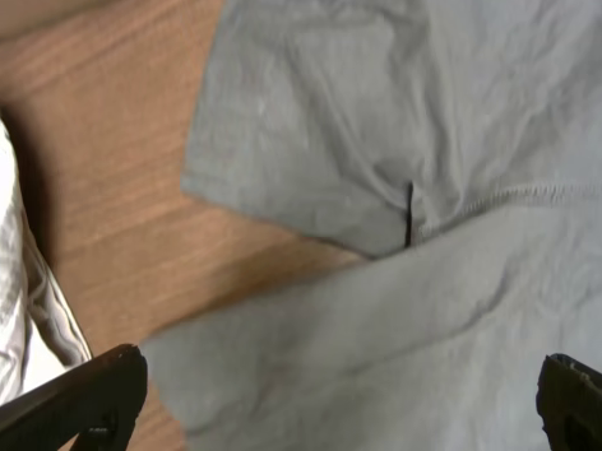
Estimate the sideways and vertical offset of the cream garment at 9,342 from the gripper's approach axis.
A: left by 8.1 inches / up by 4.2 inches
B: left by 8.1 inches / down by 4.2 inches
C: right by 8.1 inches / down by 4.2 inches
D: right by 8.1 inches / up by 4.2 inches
B
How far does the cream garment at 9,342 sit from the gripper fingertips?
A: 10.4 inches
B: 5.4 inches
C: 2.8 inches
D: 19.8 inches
A
